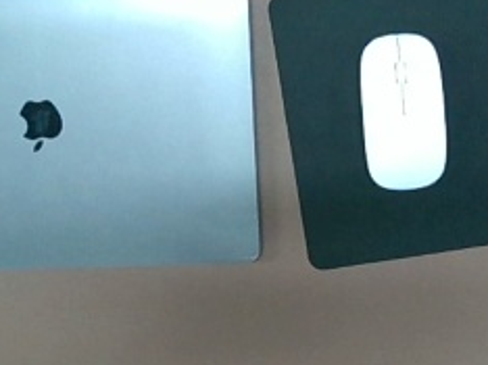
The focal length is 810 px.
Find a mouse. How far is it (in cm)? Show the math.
Pixel: (403, 101)
Opposite edges: (397, 33), (409, 189)
Span in pixels = √((409 − 397)² + (189 − 33)²) = 156 px
Actual span ≈ 11.5 cm
Distance from the camera = focal length × actual span / span in pixels = 810 × 11.5 / 156 = 59.7 cm
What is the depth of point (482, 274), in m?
0.61
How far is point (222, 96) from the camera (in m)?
0.58
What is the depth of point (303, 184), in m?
0.60
